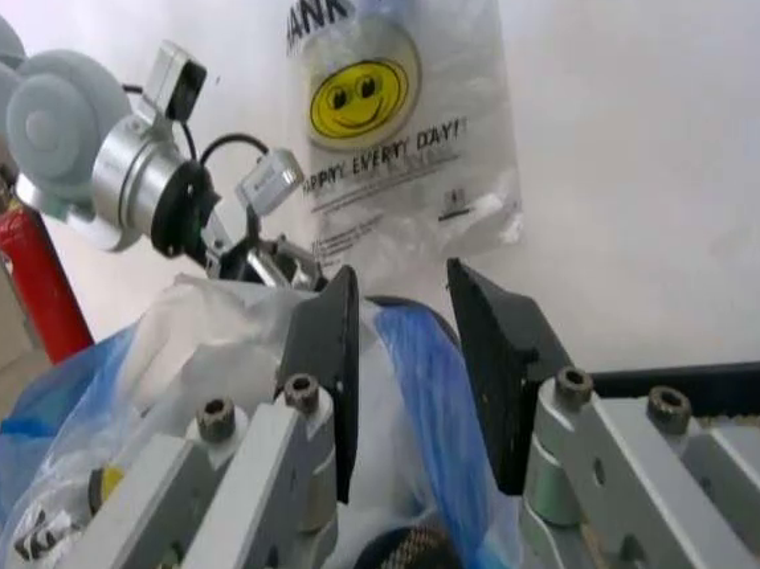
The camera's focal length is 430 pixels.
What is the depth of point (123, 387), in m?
0.276
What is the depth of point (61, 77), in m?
0.335
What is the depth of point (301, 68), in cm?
51.0
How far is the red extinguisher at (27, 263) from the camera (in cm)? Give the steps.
Actual size ≈ 11.1 cm
Opposite edges: (9, 272), (55, 252)
Size in the image = √((55 − 9)² + (272 − 252)²) = 50 px
Depth = focal length × actual size ÷ size in the image = 430 × 11.1 ÷ 50 = 95.5 cm
